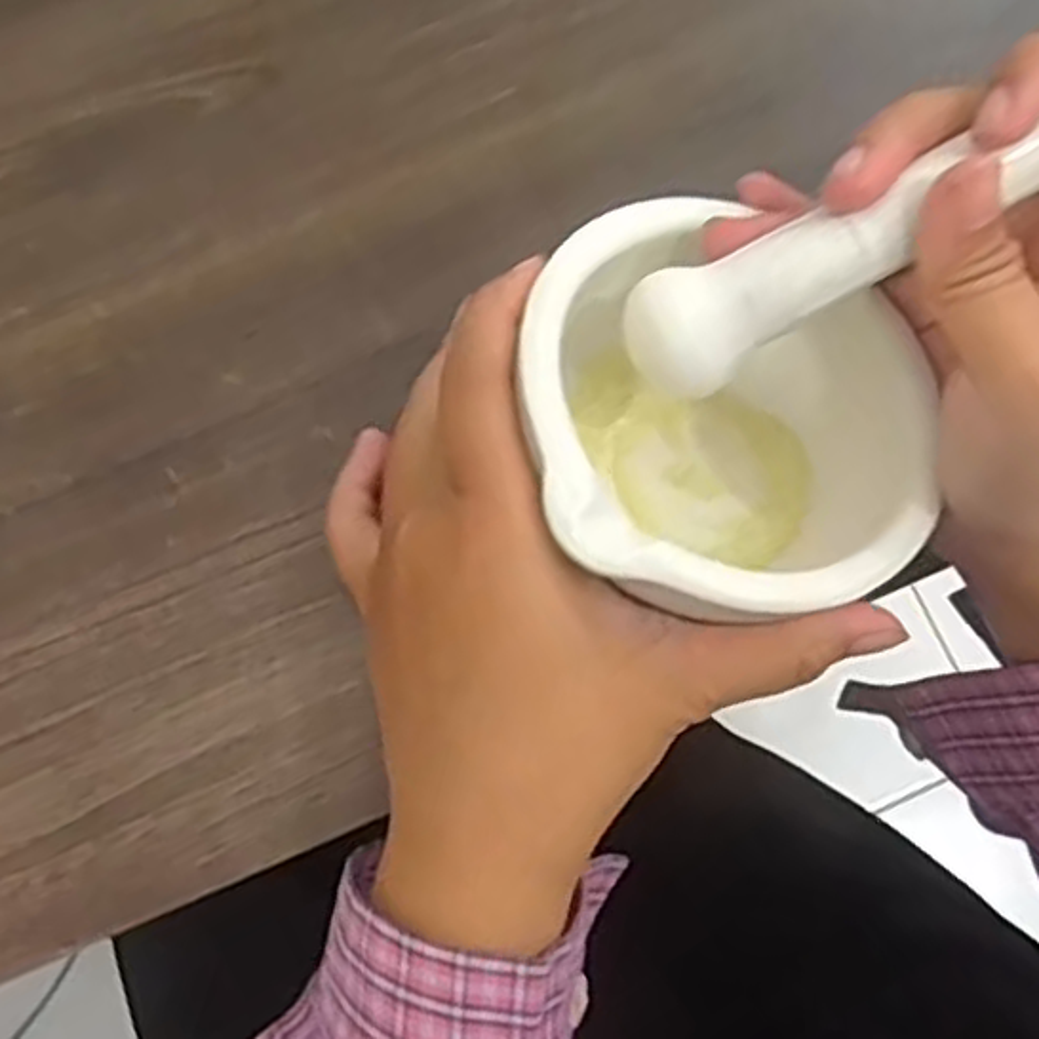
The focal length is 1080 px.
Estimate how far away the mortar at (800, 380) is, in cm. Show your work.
Endpoints: (727, 199), (730, 623)
Actual span ≈ 9.7 cm
Span in the image = √((730 - 727)² + (623 - 199)²) = 424 px
Depth = focal length × actual span / span in the image = 1080 × 9.7 / 424 = 24.7 cm
